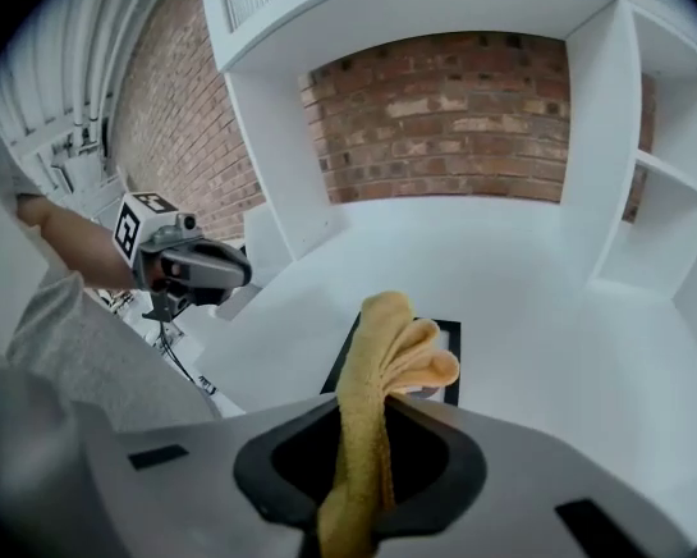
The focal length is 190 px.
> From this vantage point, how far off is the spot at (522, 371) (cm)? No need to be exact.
around 15 centimetres
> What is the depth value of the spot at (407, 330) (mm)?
around 103 millimetres
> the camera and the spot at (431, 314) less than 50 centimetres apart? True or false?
true
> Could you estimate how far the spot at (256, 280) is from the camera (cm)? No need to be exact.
around 96 centimetres
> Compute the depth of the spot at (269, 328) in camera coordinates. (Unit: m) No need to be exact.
around 0.34 metres
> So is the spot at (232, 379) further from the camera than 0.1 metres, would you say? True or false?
true
